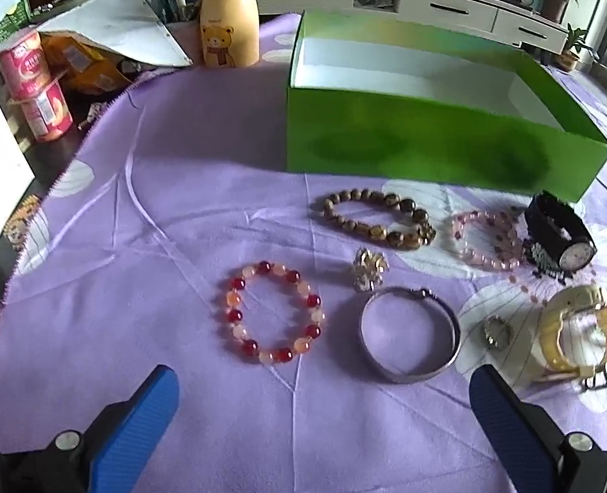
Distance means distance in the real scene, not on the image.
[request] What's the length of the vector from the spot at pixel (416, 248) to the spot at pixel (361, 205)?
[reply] around 2.0 in
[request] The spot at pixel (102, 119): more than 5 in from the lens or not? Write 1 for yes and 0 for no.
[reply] 1
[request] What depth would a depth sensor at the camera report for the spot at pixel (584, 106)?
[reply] around 16.8 in
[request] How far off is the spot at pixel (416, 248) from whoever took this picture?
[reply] around 8.8 in
